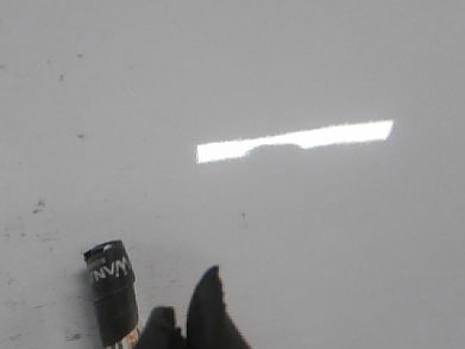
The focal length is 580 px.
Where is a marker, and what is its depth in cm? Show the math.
Position in the image: (110, 267)
Edges: (95, 310), (136, 302)
Apparent size = √((136 - 95)² + (310 - 302)²) = 42 px
True size ≈ 1.9 cm
Distance from the camera = focal length · true size / apparent size = 580 · 1.9 / 42 = 26.2 cm
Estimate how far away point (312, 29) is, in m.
0.287
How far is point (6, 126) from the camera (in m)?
0.284
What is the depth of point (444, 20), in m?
0.289
